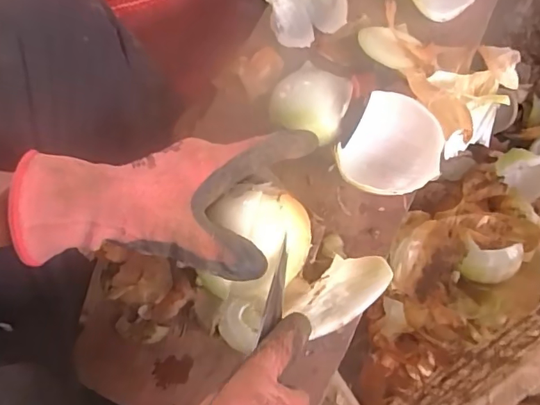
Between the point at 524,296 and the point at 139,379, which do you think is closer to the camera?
the point at 139,379

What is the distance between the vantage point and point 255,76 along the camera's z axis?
44.4 cm

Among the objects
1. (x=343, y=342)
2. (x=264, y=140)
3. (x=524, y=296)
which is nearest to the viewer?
(x=264, y=140)

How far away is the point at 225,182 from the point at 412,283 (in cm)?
29.4

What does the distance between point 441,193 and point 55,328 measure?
43.9 cm

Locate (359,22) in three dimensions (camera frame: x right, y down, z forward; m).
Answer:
(0.083, -0.167, 0.448)

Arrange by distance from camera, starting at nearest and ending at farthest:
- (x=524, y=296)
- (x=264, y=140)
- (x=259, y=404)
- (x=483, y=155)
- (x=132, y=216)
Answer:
(x=259, y=404), (x=132, y=216), (x=264, y=140), (x=524, y=296), (x=483, y=155)

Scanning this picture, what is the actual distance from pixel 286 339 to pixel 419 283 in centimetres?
28.3

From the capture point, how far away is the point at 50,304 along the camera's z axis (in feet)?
1.258

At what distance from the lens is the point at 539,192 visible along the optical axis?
0.599 meters

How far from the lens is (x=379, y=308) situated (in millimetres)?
490

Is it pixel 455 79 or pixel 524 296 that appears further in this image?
pixel 524 296

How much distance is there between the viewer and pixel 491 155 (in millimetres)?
593

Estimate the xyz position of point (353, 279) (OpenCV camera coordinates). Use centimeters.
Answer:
(6.6, 6.1, 38.0)

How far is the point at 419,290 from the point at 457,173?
0.571 feet

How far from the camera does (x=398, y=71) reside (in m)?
0.410

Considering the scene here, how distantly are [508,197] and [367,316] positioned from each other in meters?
0.219

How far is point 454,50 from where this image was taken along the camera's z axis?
419 mm

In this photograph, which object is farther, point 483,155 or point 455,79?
point 483,155

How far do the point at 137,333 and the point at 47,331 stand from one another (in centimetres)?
6.3

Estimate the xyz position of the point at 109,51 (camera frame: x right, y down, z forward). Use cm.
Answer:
(-12.1, -11.5, 38.1)

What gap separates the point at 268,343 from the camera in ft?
0.941

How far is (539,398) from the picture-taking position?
57.5cm
